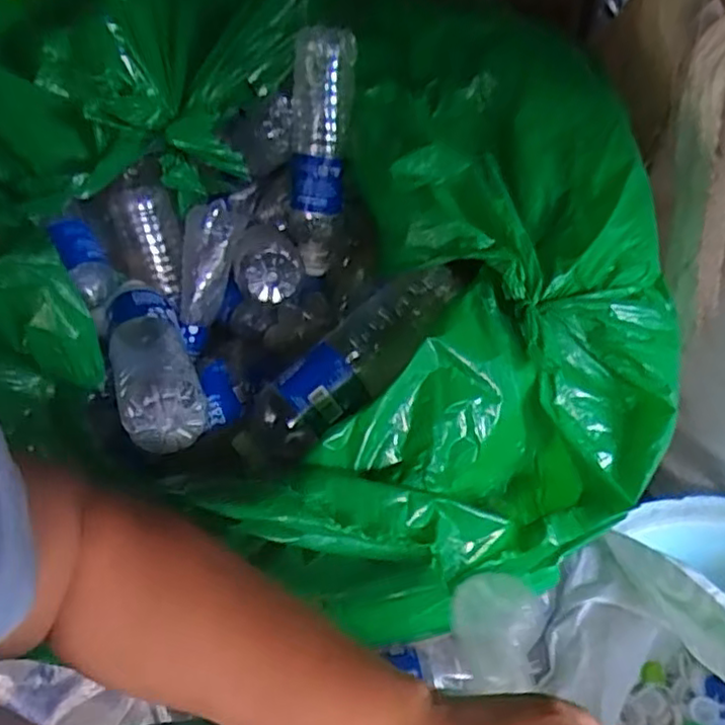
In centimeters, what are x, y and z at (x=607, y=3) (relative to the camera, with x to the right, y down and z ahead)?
(54.1, -79.4, 147.1)

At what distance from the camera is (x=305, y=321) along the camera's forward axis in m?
0.622

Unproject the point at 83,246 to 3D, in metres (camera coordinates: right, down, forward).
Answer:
(-0.259, -0.108, 0.617)

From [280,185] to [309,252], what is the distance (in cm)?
10.9

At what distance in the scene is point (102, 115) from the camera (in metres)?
0.616

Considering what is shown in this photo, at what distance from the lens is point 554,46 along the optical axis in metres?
0.617

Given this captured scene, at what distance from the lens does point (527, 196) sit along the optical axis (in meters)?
0.553

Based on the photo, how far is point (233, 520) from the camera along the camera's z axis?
14.80 inches

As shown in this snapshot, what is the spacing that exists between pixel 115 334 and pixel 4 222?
0.124m

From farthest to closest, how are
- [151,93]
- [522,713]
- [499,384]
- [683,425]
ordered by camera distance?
1. [683,425]
2. [151,93]
3. [499,384]
4. [522,713]

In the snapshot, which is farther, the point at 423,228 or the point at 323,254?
the point at 323,254

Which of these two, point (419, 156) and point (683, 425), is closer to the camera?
point (419, 156)

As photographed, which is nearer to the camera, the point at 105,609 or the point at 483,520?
the point at 105,609

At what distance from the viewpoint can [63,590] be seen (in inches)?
11.61

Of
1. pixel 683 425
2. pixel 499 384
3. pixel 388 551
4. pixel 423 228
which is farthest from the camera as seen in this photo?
pixel 683 425

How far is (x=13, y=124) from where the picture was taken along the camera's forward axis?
615mm

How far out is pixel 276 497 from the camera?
381mm

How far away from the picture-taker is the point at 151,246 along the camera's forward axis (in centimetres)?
68.0

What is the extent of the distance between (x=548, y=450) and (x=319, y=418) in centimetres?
19.6

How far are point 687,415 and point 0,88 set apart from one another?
3.047ft

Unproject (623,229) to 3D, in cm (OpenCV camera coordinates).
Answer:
(20.3, -10.4, 51.9)

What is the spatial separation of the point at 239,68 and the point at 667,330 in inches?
18.82

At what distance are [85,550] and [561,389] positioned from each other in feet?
1.068
